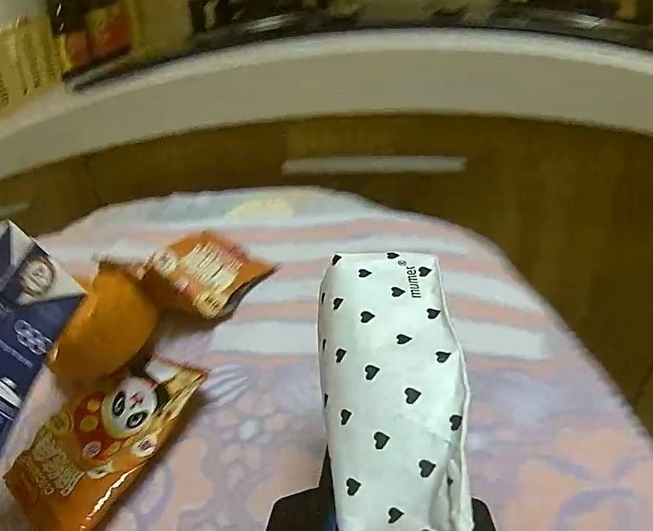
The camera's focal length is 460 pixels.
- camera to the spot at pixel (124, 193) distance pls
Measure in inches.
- about 17.6 inches
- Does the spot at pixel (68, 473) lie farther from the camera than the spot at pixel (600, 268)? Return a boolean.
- false
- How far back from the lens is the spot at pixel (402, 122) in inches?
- about 13.3 inches
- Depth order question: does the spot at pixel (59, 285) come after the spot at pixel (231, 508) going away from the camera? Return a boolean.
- false
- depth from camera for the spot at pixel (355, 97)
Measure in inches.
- about 12.9 inches
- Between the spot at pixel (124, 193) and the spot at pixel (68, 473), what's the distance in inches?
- about 13.1 inches
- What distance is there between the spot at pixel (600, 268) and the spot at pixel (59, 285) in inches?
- about 15.9 inches
